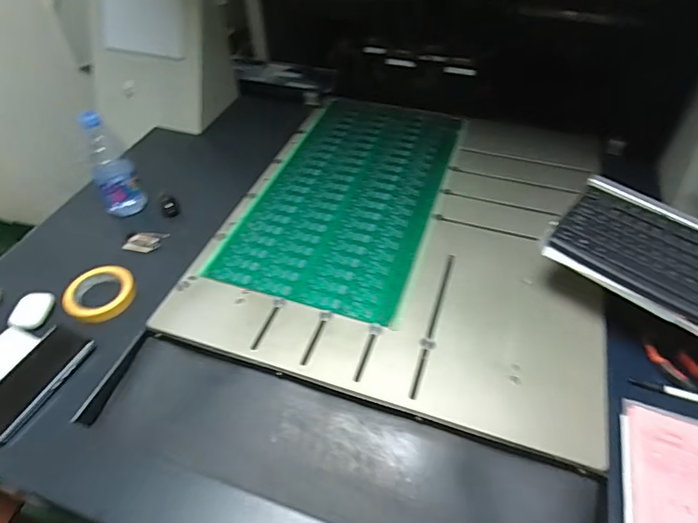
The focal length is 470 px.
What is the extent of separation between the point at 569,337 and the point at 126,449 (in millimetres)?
633

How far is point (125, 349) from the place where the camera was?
0.694 metres

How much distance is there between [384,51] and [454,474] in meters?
0.954

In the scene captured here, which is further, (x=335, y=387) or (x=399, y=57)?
(x=399, y=57)

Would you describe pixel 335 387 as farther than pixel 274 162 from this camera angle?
No

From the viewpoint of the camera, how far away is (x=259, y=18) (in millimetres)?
1416

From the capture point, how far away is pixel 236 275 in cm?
77.0

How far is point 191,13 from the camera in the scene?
39.64 inches

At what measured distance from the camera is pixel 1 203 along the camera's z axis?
5.578 feet

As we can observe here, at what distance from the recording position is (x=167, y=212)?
889mm

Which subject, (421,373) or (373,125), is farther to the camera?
(373,125)

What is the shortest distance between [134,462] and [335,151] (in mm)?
691

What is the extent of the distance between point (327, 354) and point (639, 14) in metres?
1.039

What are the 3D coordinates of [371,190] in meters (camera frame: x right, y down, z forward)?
(0.043, -0.139, 0.915)

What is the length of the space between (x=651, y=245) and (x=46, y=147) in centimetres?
193.6

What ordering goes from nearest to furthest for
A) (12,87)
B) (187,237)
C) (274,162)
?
1. (187,237)
2. (274,162)
3. (12,87)

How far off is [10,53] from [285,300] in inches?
57.83

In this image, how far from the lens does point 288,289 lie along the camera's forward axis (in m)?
0.745

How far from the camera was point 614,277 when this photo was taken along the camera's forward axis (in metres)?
0.619

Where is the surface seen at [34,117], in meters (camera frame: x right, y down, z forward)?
(-1.125, -0.518, 1.665)

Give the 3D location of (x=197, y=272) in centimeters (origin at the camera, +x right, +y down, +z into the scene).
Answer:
(-25.2, 1.9, 77.7)

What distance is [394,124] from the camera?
108.1cm

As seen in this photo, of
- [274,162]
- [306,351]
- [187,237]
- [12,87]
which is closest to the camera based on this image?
[306,351]
